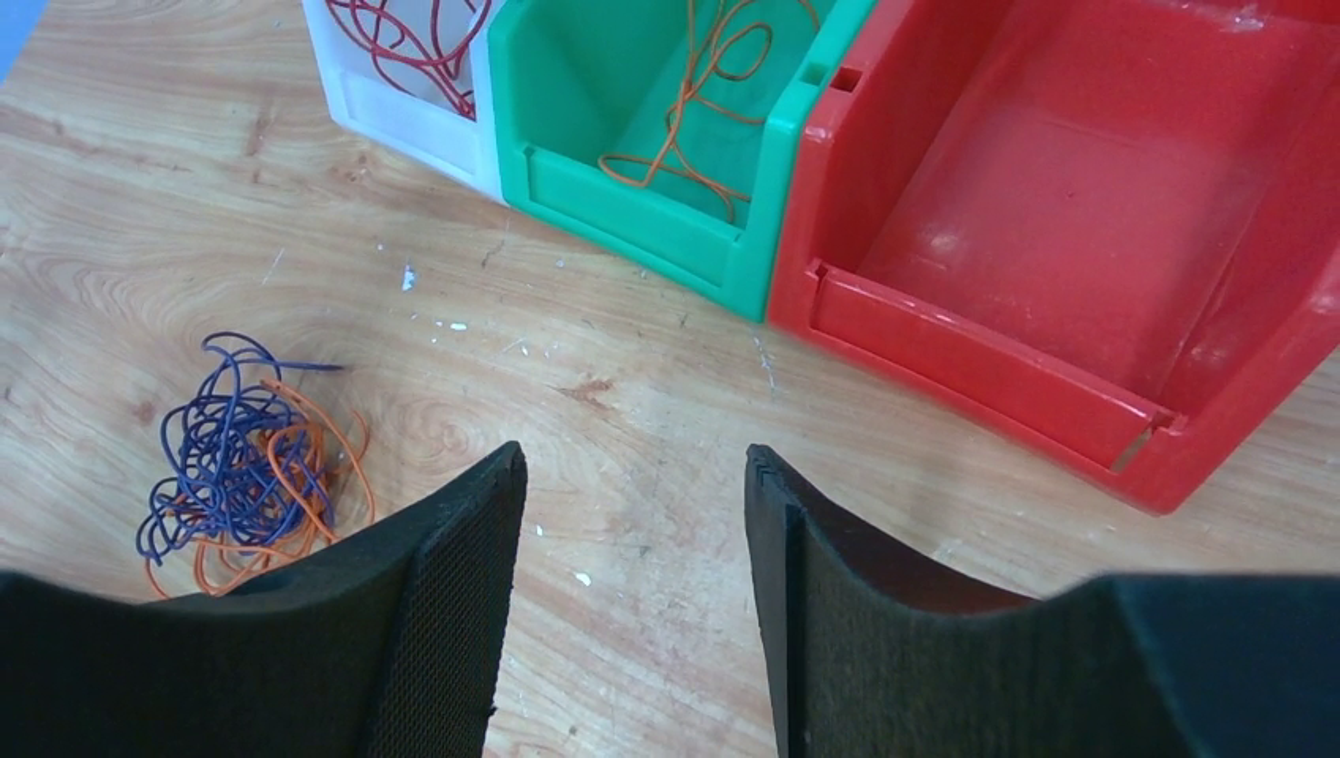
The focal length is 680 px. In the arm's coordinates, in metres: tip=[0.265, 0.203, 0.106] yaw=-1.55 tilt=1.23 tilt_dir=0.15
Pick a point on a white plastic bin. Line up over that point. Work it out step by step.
White plastic bin: pixel (411, 122)
Going straight down, the gripper lands at: (740, 518)
Error right in the image ≈ -0.127 m
Error up in the image ≈ 0.167 m
Image right, in the arm's axes = (cos(yaw), sin(yaw)) = (cos(-1.55), sin(-1.55)) = (0.021, -1.000)
Image up, in the arm's axes = (-sin(yaw), cos(yaw)) = (1.000, 0.021)
Move = error right × image right + error up × image up = -0.127 × (0.021, -1.000) + 0.167 × (1.000, 0.021) = (0.164, 0.131) m
New position = tip + move = (0.265, 0.203) + (0.164, 0.131) = (0.429, 0.334) m
Distance to move = √(0.164² + 0.131²) = 0.210 m
Already lined up (within 0.02 m)? 0.210 ≥ 0.02, so no
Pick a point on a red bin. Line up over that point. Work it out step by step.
Red bin: pixel (1057, 251)
Going straight down, the gripper lands at: (740, 518)
Error right in the image ≈ 0.111 m
Error up in the image ≈ 0.081 m
Image right, in the arm's axes = (cos(yaw), sin(yaw)) = (cos(-1.55), sin(-1.55)) = (0.021, -1.000)
Image up, in the arm's axes = (-sin(yaw), cos(yaw)) = (1.000, 0.021)
Move = error right × image right + error up × image up = 0.111 × (0.021, -1.000) + 0.081 × (1.000, 0.021) = (0.083, -0.109) m
New position = tip + move = (0.265, 0.203) + (0.083, -0.109) = (0.348, 0.094) m
Distance to move = √(0.083² + (-0.109)²) = 0.137 m
Already lined up (within 0.02 m)? 0.137 ≥ 0.02, so no
